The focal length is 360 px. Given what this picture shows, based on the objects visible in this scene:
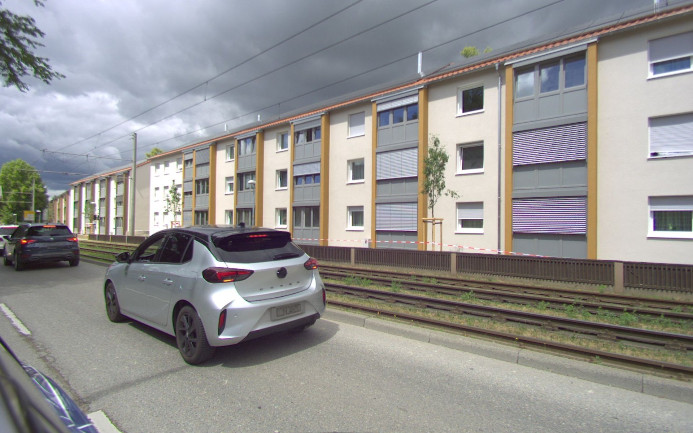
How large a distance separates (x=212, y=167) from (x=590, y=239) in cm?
2720

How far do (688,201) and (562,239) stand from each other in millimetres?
3732

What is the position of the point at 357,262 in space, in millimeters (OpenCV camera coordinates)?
(946, 2642, 20919)

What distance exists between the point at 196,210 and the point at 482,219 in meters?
25.2

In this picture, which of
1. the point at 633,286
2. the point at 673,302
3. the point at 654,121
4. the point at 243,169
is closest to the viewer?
the point at 673,302

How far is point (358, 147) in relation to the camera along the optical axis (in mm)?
20616

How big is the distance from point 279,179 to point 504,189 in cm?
1555

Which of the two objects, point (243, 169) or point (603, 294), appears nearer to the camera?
point (603, 294)

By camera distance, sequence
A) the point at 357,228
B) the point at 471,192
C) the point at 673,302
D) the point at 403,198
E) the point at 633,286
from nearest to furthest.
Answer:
the point at 673,302 → the point at 633,286 → the point at 471,192 → the point at 403,198 → the point at 357,228

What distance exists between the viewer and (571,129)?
13.4 meters

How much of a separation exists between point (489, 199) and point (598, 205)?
392 centimetres

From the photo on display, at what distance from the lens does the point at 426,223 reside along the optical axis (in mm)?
17447

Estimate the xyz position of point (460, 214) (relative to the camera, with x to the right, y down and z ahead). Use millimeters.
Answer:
(5548, -51, 16704)

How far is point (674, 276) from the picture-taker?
7706 mm

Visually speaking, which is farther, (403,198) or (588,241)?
(403,198)

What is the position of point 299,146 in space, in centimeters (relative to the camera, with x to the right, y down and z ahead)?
(-271, -434, 2337)

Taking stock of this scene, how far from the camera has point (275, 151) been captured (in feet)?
84.3

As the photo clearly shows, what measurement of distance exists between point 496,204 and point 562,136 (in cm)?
369

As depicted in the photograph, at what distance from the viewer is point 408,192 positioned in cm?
1795

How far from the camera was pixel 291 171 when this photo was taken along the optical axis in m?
23.7

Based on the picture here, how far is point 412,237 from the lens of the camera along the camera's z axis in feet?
58.2

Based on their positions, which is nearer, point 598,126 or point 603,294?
point 603,294

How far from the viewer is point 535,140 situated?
14.2 meters
